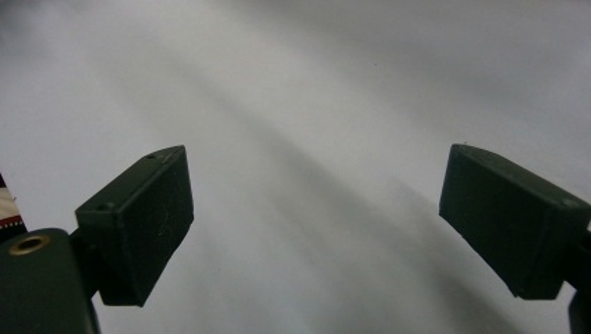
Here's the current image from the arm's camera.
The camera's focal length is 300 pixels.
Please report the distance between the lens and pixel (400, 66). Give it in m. 0.147 meters
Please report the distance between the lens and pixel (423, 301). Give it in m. 0.103 meters
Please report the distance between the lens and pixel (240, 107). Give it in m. 0.165 meters
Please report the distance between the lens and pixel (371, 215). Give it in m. 0.121 meters
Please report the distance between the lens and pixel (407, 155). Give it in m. 0.127 meters
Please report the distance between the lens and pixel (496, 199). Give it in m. 0.077 meters
